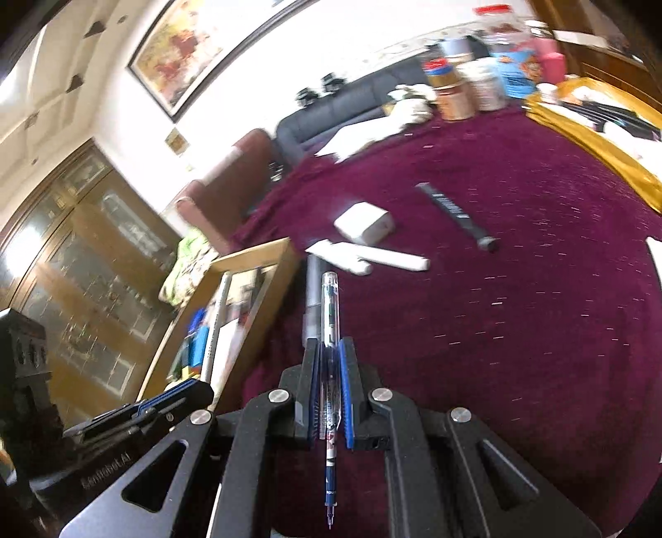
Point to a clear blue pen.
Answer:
(329, 306)

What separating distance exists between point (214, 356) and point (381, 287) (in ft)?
0.69

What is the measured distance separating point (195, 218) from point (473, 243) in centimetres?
146.8

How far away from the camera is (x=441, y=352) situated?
17.5cm

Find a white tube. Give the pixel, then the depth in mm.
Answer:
(343, 257), 295 mm

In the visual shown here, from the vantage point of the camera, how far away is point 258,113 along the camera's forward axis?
5.442 feet

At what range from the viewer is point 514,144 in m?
0.27

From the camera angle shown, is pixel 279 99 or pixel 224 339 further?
pixel 279 99

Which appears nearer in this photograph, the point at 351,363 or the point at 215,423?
the point at 215,423

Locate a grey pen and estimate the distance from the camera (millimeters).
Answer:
[312, 286], 301 millimeters

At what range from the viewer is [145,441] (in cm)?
8.3

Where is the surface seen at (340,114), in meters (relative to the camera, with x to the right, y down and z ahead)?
(0.066, -1.018, 1.349)

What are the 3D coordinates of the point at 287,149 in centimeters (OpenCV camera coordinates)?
(-29.7, -90.3, 161.2)

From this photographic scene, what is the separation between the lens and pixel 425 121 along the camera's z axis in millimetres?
470

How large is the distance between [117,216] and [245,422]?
3444mm

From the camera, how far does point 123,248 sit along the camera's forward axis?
90.12 inches

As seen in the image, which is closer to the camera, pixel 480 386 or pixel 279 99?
pixel 480 386

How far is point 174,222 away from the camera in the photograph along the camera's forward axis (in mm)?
2836

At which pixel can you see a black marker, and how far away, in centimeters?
(455, 215), 23.7 centimeters

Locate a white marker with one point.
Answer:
(397,258)

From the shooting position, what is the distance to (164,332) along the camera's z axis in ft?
8.36

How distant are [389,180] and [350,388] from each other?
1.207 feet
